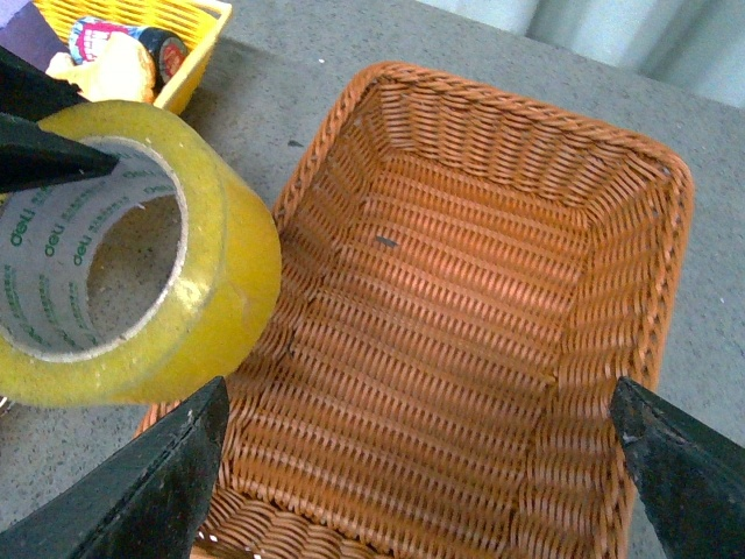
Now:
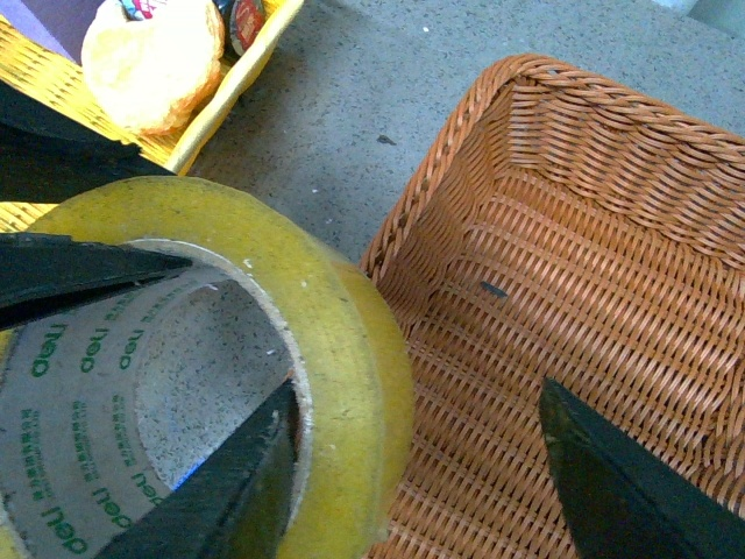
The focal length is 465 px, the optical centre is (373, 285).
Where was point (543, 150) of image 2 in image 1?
[414, 134]
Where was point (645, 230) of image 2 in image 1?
[501, 186]
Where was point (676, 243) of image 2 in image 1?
[526, 193]
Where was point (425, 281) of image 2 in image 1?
[328, 238]
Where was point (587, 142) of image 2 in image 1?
[444, 123]
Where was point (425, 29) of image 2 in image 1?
[321, 61]
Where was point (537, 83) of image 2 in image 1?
[396, 81]
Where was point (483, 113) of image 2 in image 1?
[356, 105]
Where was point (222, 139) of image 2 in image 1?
hidden
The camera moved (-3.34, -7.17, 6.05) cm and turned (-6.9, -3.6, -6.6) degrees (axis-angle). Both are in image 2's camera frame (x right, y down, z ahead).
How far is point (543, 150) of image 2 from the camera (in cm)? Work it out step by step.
Same point in image 1: (414, 134)
Lens distortion: small
With the camera's turn undone = (414, 134) rotated by (6.9, 3.6, 6.6) degrees = (468, 76)
Parallax in x = 468 - 543 = -75 px
Pixels from centre = 468 - 373 = 95 px
Depth = (focal length * move right - pixels from centre * move ahead) / parallax = (465 * (-3.34) - 95 * 6.05) / (-75) = (-1553.1 - 574.75) / (-75) = -2127.85 / (-75) = 28.4 cm
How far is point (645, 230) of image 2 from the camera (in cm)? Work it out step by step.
Same point in image 1: (501, 186)
Lens distortion: small
With the camera's turn undone = (501, 186) rotated by (6.9, 3.6, 6.6) degrees = (552, 141)
Parallax in x = 552 - 645 = -93 px
Pixels from centre = 552 - 373 = 179 px
Depth = (focal length * move right - pixels from centre * move ahead) / parallax = (465 * (-3.34) - 179 * 6.05) / (-93) = (-1553.1 - 1082.95) / (-93) = -2636.05 / (-93) = 28.3 cm
